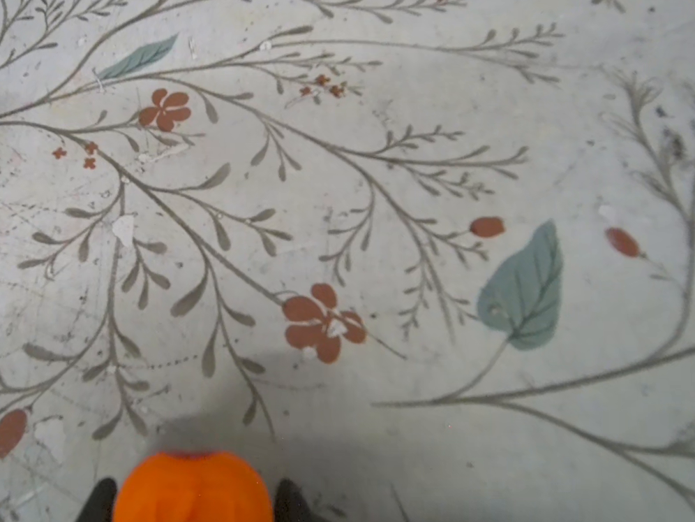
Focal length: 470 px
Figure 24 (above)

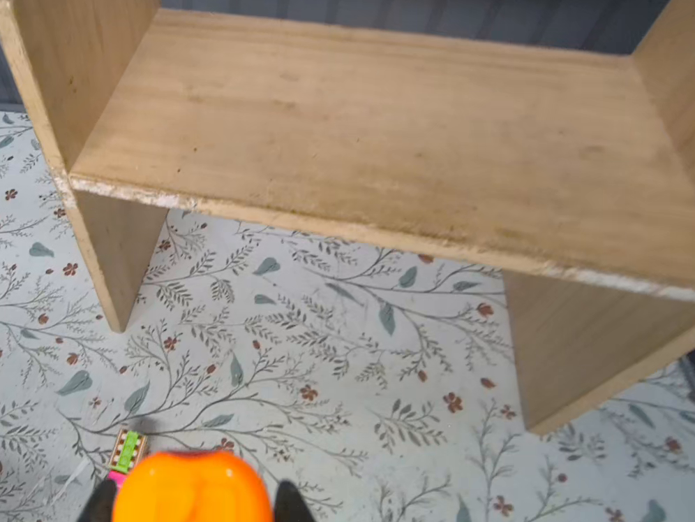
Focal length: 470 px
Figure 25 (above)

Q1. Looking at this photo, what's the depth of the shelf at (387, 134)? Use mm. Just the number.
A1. 332

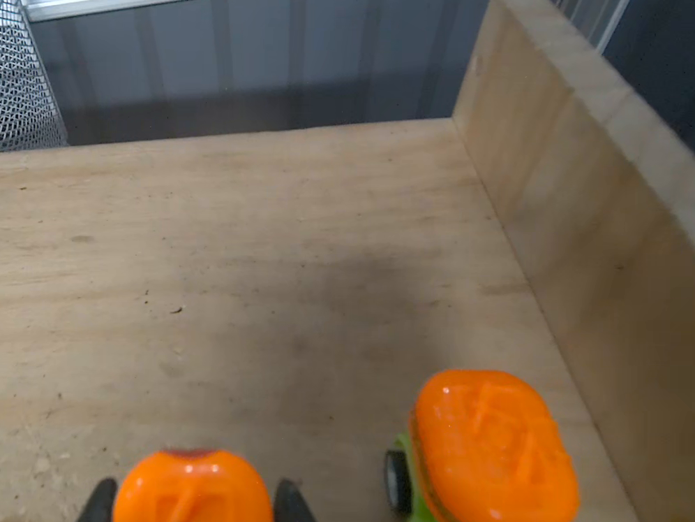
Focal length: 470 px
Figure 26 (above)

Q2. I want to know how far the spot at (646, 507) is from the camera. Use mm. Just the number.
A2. 135

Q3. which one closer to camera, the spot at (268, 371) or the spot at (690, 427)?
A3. spot at (690, 427)

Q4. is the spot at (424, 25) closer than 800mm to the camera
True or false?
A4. true

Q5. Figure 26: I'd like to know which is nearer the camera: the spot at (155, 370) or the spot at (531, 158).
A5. spot at (155, 370)

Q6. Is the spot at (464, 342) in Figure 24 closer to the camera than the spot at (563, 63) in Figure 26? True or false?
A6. true

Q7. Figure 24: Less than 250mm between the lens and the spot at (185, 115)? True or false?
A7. true

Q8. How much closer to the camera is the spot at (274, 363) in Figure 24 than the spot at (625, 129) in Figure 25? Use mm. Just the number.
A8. 259

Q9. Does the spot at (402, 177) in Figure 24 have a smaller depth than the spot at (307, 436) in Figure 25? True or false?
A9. true

